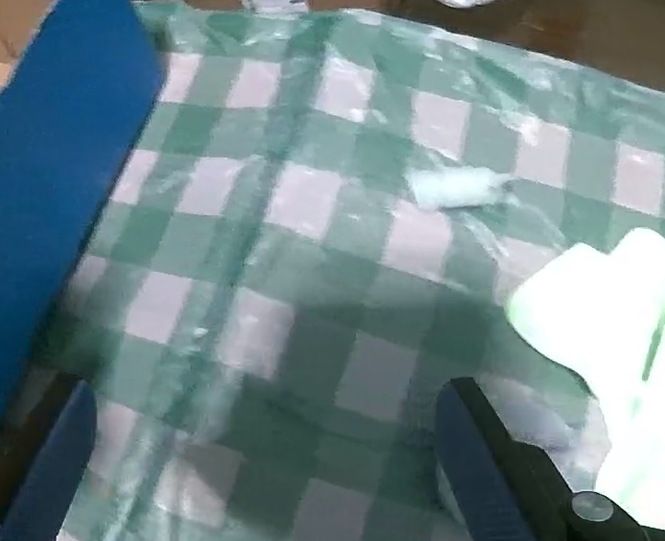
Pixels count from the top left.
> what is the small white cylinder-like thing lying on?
it's lying on the green and white plastic table covering.
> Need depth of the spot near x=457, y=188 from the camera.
approx. 27.7 cm
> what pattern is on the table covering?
checkered
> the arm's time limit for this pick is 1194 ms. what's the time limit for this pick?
the time limit for this pick is 1194 ms.
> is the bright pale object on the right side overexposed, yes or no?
yes
